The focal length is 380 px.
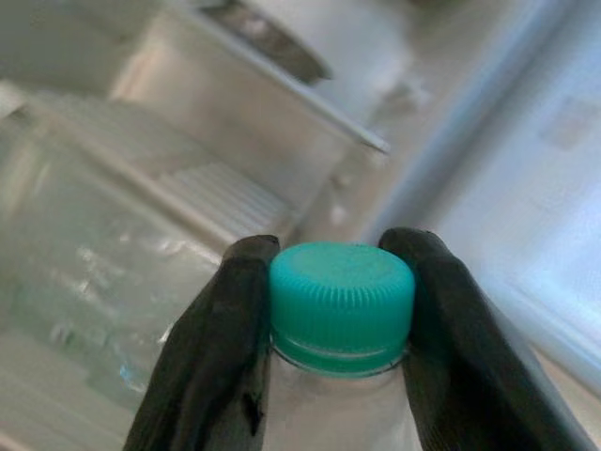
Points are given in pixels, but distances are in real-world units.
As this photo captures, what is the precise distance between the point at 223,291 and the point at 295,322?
0.048 ft

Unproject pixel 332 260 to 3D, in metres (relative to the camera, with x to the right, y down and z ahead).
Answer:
(0.008, 0.008, 0.081)

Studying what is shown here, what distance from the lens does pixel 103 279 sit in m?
0.40

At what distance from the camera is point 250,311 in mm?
66

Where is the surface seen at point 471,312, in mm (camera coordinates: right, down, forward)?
(29, 15, 63)

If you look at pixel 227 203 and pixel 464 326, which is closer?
pixel 464 326

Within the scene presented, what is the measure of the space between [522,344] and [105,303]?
0.43m

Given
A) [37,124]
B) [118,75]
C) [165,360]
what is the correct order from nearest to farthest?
[165,360] < [37,124] < [118,75]

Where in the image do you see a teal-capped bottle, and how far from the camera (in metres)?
[342, 293], 0.069 metres

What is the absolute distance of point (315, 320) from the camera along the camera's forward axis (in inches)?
2.73

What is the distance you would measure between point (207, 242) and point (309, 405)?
0.31m

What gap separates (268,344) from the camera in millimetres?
75

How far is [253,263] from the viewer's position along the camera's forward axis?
0.08m

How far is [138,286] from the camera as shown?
1.307 ft

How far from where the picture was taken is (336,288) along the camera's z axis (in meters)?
0.07

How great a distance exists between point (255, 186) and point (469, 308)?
1.733 ft

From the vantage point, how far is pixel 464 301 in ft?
0.21

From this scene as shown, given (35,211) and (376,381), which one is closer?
(376,381)
